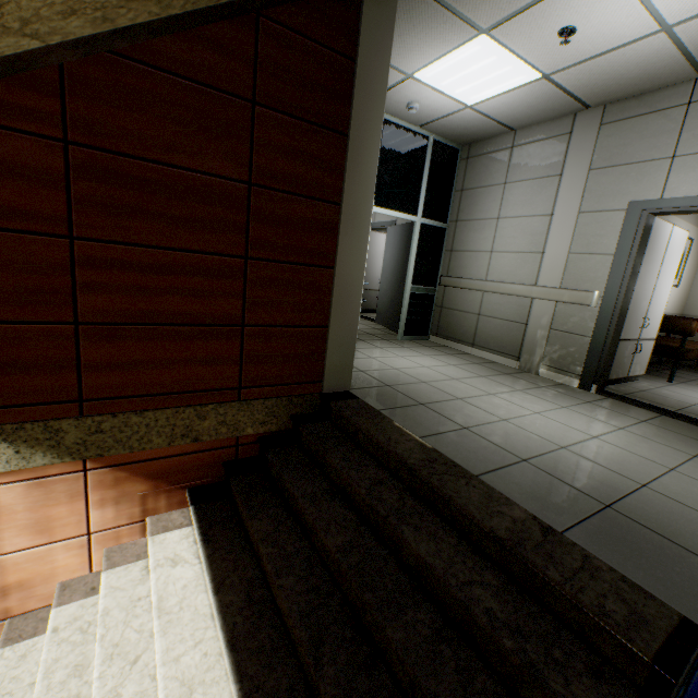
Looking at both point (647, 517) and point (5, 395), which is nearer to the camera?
point (647, 517)

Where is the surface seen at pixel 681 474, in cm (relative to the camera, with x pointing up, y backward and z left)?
(-87, -240, -229)

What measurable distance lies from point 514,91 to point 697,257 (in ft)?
19.4

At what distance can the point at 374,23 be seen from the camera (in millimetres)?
2566

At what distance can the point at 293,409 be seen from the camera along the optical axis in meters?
3.03

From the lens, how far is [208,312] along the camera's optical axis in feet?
8.20

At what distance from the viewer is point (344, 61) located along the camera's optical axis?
2.55 m

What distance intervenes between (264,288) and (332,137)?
1249 millimetres

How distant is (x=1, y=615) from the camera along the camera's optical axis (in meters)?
2.30

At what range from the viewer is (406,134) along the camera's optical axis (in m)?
5.20

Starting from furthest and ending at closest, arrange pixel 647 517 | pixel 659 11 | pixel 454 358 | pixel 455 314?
pixel 455 314 → pixel 454 358 → pixel 659 11 → pixel 647 517

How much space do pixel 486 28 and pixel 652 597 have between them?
4.17 meters

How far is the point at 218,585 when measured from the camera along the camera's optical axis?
1.97m

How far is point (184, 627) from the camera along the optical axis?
6.22 ft

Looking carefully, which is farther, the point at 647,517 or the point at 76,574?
the point at 76,574

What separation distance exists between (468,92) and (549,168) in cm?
147

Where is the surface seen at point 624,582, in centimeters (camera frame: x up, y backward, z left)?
(-95, -142, -112)

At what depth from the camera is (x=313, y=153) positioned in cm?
260

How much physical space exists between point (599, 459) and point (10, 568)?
4.03 m

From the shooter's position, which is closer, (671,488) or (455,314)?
(671,488)

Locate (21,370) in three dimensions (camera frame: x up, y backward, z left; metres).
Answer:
(-0.12, -2.04, 1.91)

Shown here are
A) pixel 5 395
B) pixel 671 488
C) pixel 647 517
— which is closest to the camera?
pixel 647 517

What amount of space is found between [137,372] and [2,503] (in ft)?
3.55
